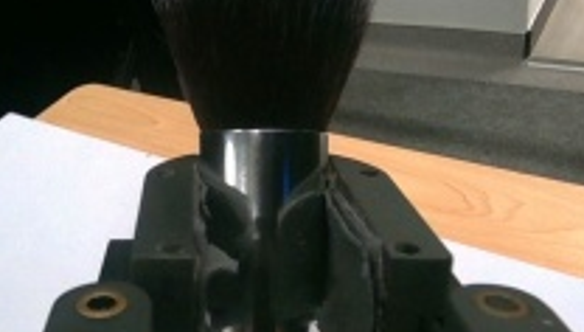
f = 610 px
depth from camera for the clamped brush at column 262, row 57 9.0 cm
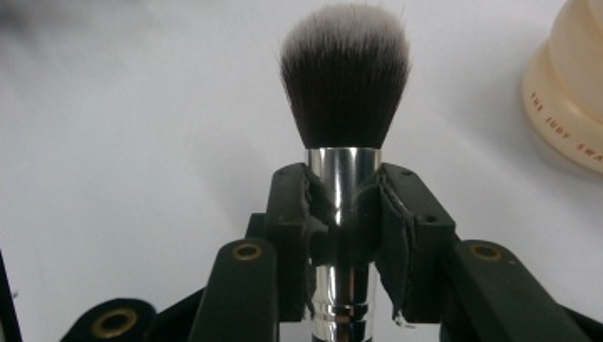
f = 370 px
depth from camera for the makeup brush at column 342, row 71 8.8 cm
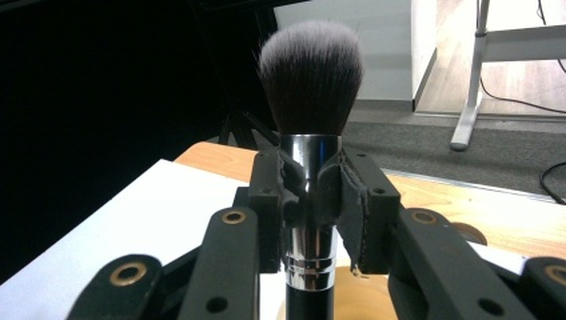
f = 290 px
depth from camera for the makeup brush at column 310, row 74 8.9 cm
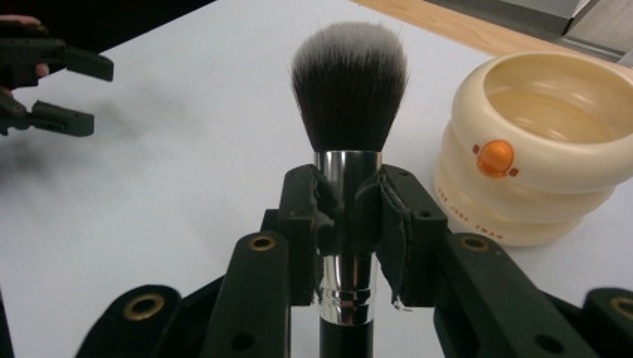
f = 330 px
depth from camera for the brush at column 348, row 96 9.0 cm
